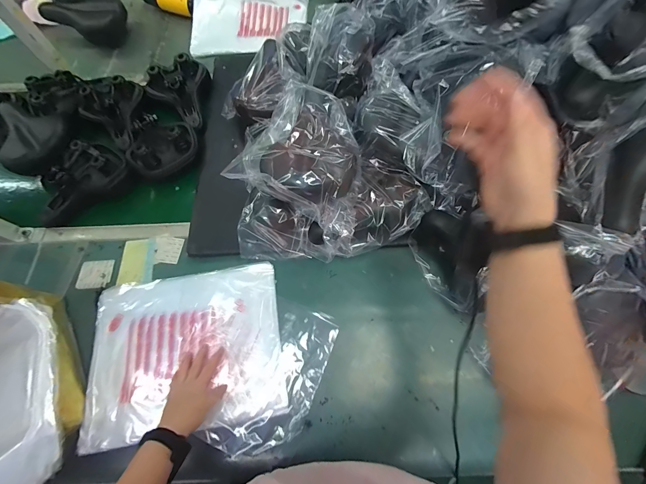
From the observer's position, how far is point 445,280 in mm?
664

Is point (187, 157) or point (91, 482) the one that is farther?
point (187, 157)

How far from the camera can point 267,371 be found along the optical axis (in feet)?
1.93

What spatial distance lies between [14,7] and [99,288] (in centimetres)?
72.6

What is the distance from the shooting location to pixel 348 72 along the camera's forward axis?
639 millimetres

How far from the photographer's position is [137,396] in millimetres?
569

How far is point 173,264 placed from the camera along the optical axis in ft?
2.27

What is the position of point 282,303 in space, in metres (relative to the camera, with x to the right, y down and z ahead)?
(-0.091, 0.139, 0.650)

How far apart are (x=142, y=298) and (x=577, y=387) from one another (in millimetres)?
740

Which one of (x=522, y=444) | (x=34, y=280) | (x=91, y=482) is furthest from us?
(x=34, y=280)

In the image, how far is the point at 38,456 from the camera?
0.44 meters

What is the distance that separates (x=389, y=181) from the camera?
0.64 m

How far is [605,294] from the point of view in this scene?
1.591 feet

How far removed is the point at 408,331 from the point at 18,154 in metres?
1.05

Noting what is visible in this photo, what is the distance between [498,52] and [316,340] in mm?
617

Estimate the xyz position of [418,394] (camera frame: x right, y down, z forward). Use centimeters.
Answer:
(19.2, 30.6, 57.9)

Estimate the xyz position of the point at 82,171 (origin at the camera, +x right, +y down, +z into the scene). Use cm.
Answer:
(-59.4, -17.4, 71.5)

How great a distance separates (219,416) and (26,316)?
0.39m

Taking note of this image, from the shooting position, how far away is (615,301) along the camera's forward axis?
47.8 centimetres

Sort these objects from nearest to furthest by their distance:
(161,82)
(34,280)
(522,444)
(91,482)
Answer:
(522,444)
(91,482)
(34,280)
(161,82)

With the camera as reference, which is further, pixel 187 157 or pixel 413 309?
pixel 187 157

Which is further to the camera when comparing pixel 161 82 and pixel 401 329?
pixel 161 82
